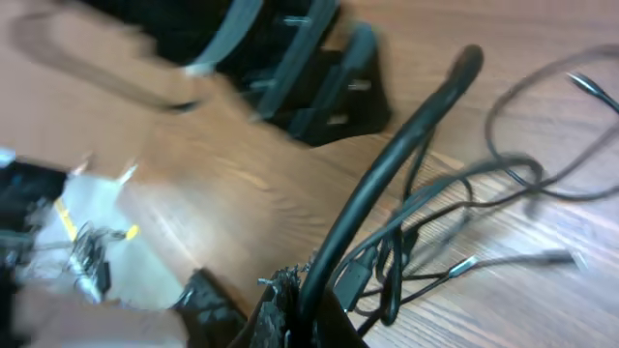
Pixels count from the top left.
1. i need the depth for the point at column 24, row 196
around 121 inches
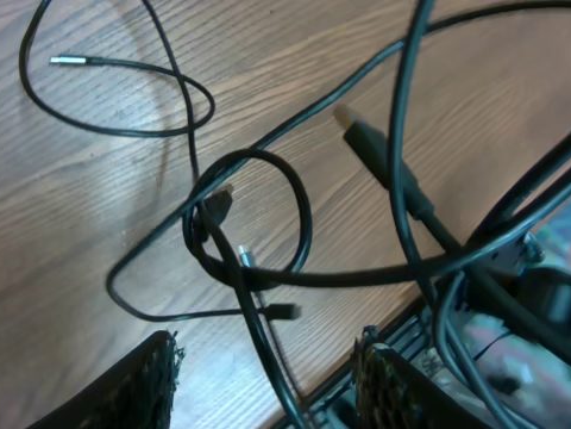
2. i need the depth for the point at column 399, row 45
around 20 inches
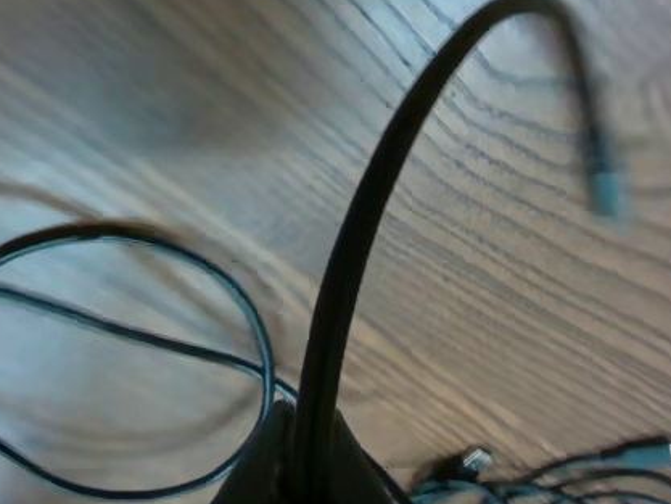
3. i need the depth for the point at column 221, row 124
around 7 inches
